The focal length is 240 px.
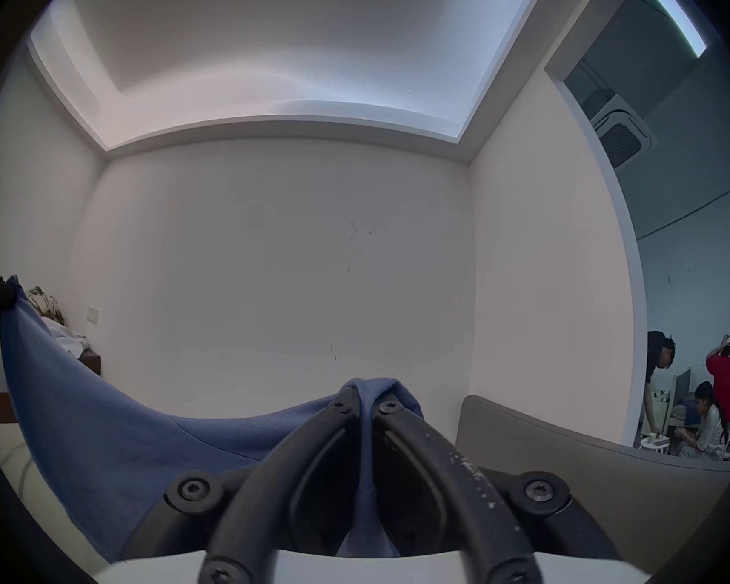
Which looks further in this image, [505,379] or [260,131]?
[260,131]

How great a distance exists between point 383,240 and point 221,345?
962mm

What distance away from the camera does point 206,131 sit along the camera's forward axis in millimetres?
1163

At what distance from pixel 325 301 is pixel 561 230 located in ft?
3.259

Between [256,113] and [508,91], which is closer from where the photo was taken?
[508,91]

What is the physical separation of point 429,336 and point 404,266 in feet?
1.170

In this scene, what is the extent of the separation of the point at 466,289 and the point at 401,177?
2.361 ft

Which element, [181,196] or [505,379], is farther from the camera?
[181,196]

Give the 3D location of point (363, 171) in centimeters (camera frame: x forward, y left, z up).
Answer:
(125.4, 1.3, 68.1)

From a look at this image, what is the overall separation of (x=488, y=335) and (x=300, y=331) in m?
0.855

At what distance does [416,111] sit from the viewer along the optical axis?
127.7cm

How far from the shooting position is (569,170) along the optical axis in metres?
0.520

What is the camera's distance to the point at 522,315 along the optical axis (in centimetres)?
76.8

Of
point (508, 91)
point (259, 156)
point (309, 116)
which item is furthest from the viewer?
point (259, 156)

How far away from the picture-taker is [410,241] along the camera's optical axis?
1.191 metres

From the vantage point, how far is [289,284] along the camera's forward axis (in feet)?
3.650

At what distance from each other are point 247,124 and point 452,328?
5.513 feet

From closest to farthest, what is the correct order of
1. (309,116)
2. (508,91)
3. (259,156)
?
(508,91) < (309,116) < (259,156)

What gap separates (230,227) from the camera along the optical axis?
1146 millimetres

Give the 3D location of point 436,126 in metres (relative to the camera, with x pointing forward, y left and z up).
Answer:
(1.247, -0.447, 1.044)

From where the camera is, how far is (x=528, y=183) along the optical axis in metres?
0.753

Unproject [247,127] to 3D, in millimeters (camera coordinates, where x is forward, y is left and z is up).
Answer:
(1177, 756, 1031)

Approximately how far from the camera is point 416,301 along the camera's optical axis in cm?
113.5
